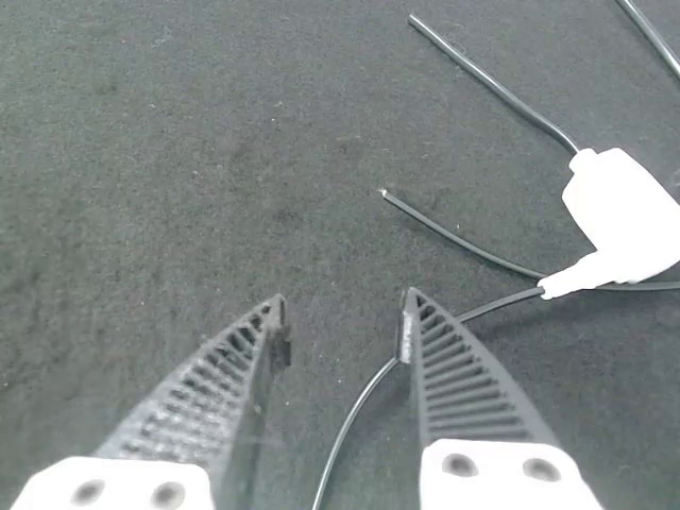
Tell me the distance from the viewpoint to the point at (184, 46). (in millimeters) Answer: Depth: 272 millimeters.
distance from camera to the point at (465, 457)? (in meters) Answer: 0.079 meters from the camera.
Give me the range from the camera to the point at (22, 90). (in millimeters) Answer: It's about 262 millimeters away.
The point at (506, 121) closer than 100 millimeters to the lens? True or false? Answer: False
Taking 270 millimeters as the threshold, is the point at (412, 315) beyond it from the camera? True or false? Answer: False
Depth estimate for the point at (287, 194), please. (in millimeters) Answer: I'd say 221 millimeters.
